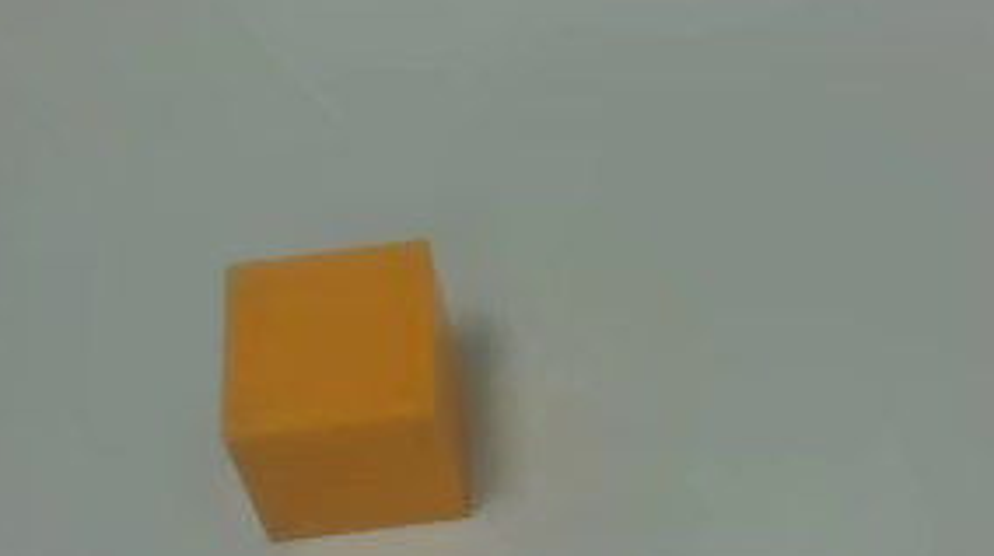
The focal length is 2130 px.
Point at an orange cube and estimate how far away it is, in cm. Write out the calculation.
Pixel: (344, 379)
Edges: (323, 252), (358, 530)
Apparent size = √((358 - 323)² + (530 - 252)²) = 280 px
Actual size ≈ 4.7 cm
Distance from the camera = focal length × actual size / apparent size = 2130 × 4.7 / 280 = 35.8 cm
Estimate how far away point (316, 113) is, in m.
0.419
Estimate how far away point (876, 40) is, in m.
0.412
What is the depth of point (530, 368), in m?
0.373
